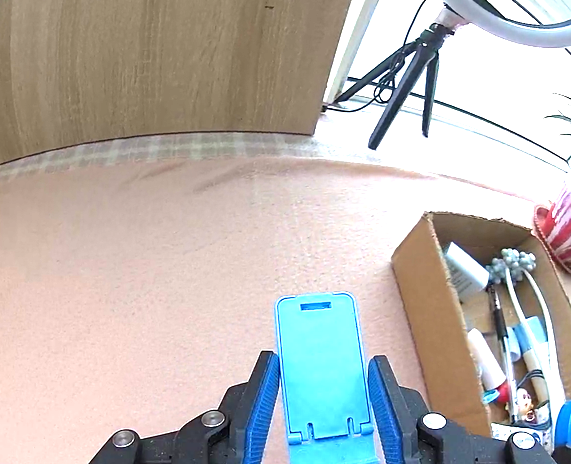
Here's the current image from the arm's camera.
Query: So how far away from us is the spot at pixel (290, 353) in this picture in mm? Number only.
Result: 113
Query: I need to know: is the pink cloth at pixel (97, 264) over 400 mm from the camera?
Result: no
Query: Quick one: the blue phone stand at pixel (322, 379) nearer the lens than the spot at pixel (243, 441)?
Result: no
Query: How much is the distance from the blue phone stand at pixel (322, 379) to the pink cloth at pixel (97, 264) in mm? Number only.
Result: 199
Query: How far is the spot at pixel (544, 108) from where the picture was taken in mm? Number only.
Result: 516
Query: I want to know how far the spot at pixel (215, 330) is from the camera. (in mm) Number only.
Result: 198
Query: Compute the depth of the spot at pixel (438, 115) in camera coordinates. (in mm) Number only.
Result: 499
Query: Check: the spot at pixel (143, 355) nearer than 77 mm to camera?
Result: no
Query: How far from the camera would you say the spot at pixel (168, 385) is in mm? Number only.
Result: 169
